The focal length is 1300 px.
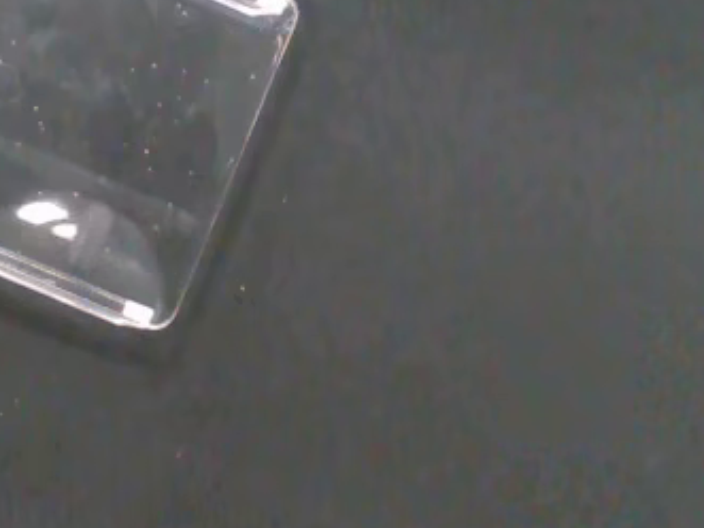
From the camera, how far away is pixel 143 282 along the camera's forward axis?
312mm

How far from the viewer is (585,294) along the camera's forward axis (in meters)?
0.338

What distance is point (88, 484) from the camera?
29.8 centimetres

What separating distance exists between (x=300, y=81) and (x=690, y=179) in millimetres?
106

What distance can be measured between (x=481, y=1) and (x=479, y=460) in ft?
0.401

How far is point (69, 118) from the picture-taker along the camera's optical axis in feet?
1.040

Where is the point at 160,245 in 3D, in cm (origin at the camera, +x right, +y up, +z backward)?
(-4.7, 0.4, -31.5)

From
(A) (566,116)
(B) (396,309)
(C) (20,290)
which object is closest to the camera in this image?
(C) (20,290)

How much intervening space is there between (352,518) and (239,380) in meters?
0.042

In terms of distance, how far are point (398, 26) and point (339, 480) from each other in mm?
120

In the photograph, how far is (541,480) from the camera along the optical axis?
0.324 m

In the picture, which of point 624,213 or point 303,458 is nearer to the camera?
point 303,458

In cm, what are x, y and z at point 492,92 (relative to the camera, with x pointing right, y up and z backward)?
(3.7, 4.5, -34.7)

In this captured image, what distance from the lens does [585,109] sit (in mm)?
351

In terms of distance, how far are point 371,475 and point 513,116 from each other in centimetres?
10.2

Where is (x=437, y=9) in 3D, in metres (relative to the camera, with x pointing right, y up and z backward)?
(0.022, 0.067, -0.349)

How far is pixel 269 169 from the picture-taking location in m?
0.327

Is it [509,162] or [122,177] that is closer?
[122,177]

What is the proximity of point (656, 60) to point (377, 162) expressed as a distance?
0.083 metres

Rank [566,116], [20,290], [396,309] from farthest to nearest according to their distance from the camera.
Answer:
[566,116] > [396,309] > [20,290]

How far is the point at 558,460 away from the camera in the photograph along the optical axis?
0.326m

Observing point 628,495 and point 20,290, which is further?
point 628,495

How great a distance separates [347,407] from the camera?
31.7 cm
